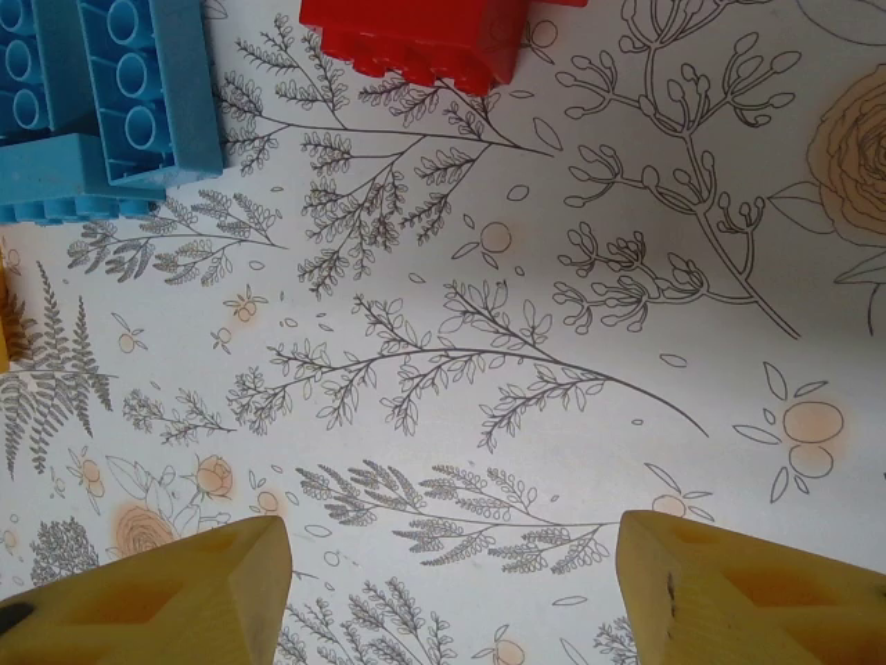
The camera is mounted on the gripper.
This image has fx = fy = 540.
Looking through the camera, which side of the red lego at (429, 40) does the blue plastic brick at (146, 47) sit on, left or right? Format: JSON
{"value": "left"}
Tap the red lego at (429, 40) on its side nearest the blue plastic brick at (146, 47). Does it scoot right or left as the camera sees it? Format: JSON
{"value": "right"}
